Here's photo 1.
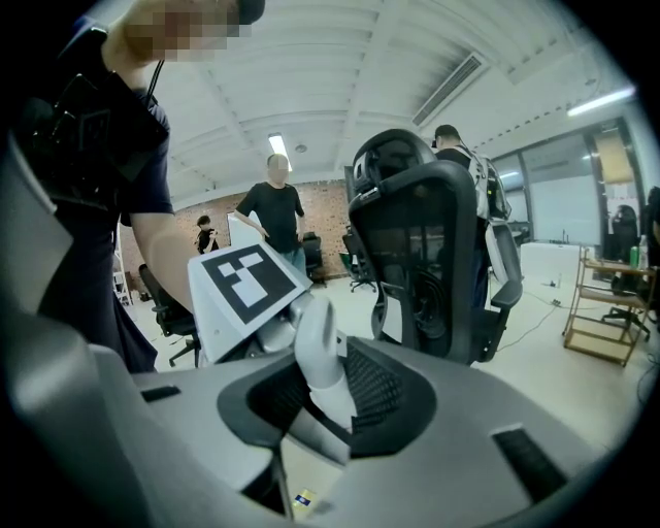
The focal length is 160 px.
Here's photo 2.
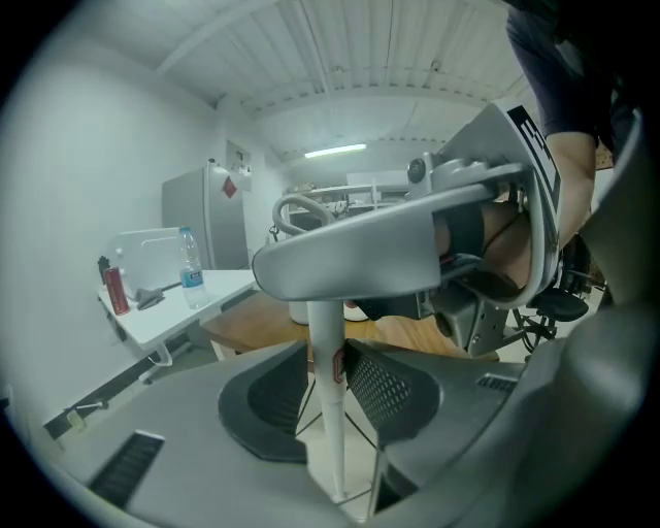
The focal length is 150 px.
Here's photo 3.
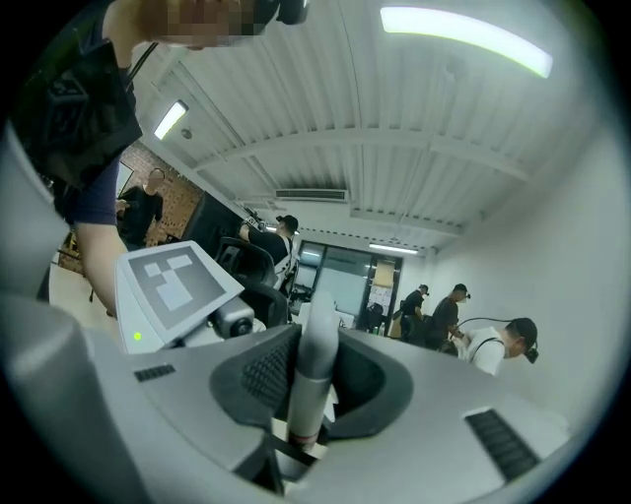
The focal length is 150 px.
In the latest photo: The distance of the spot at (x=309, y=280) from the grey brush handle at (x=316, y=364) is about 449.3 cm.
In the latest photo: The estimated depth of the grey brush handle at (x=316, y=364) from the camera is 7.3 cm.
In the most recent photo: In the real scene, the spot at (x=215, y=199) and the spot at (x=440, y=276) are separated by 456.7 cm, point to point.
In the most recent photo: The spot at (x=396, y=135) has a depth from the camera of 122.8 cm.
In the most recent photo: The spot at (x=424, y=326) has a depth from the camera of 97.0 cm.
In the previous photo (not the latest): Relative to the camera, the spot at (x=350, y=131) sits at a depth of 263.4 cm.
